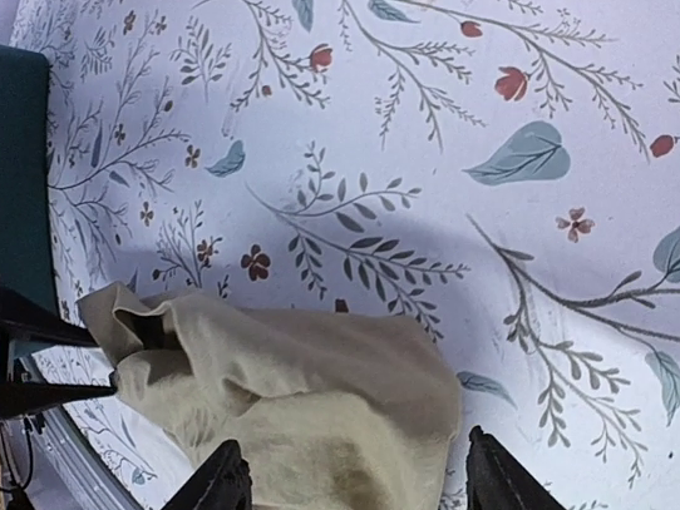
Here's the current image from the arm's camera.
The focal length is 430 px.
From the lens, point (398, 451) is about 5.1 inches away.
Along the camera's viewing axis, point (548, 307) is 4.9 inches out.
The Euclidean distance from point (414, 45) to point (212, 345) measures 5.2 inches.
